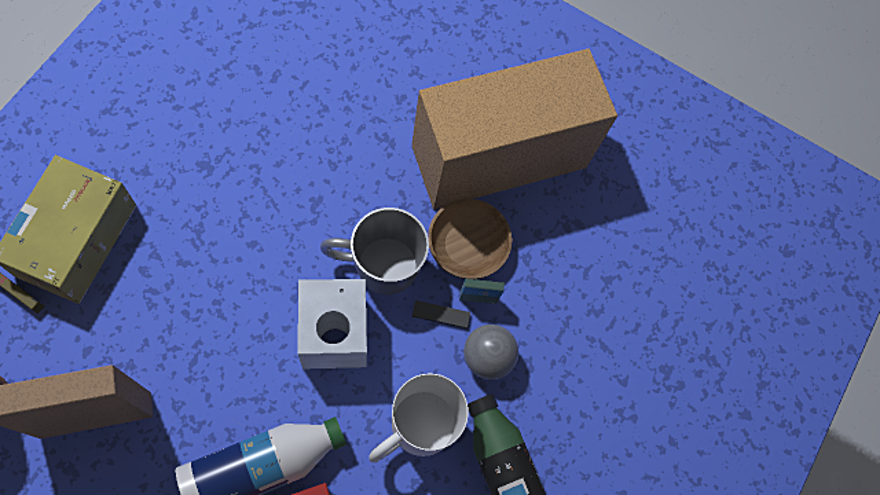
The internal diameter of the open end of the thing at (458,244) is 85 millimetres.
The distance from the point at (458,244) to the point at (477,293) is 74 millimetres.
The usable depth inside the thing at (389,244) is 72 millimetres.
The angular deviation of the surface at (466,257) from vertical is 89°.
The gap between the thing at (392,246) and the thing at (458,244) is 11 millimetres.
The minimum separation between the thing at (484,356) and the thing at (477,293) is 31 millimetres.
